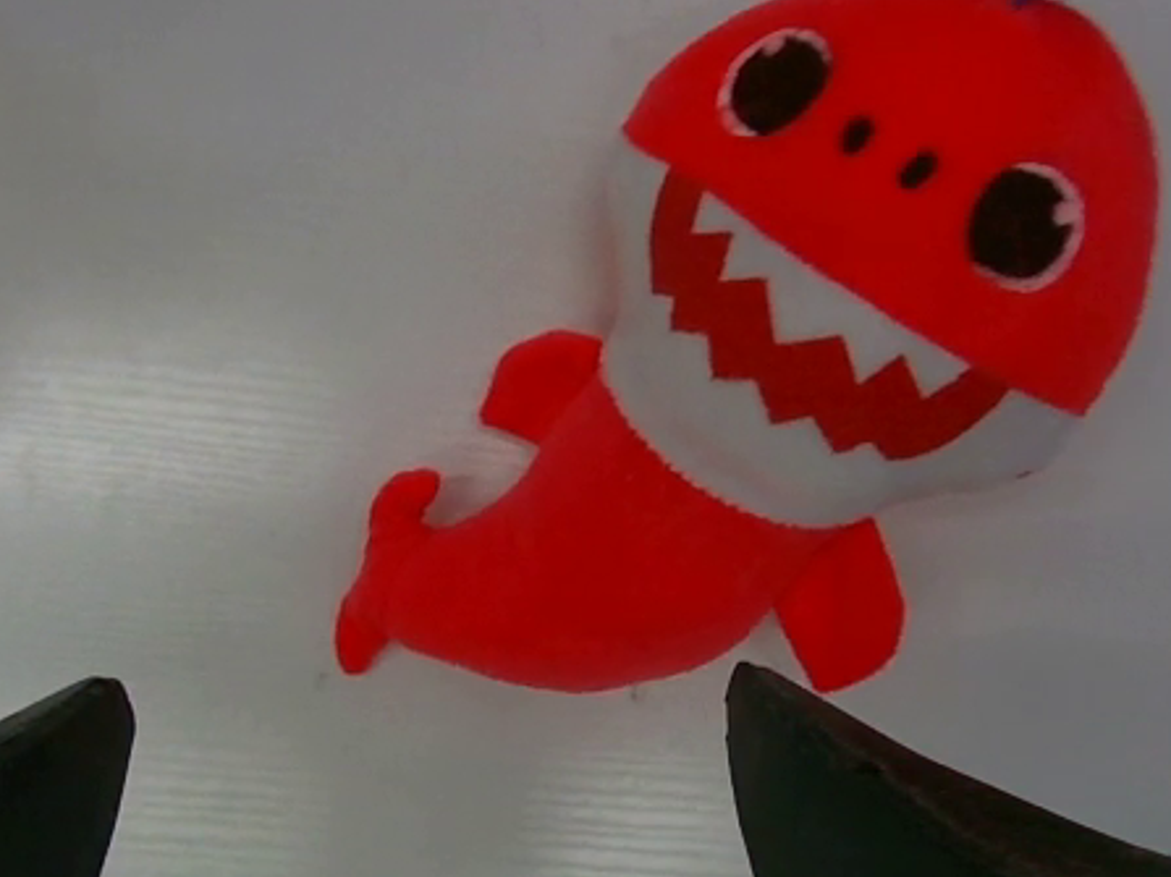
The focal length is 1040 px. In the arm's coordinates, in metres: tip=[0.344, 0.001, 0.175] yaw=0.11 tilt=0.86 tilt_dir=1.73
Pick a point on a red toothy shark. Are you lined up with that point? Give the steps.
Red toothy shark: pixel (889, 181)
Spot straight below the gripper: (473, 631)
Offset right in the picture: about 0.082 m
Offset up in the picture: about 0.088 m
Picture right, in the arm's axes = (cos(yaw), sin(yaw)) = (cos(0.11), sin(0.11)) = (0.994, 0.110)
Picture up, in the arm's axes = (-sin(yaw), cos(yaw)) = (-0.110, 0.994)
Move = offset right * picture right + offset up * picture up = 0.082 * (0.994, 0.110) + 0.088 * (-0.110, 0.994) = (0.072, 0.096) m
Goal = tip + move = (0.344, 0.001) + (0.072, 0.096) = (0.416, 0.097) m
Distance to move = sqrt(0.072^2 + 0.096^2) = 0.120 m
Lined up (within 0.02 m)? 0.120 >= 0.02, so no
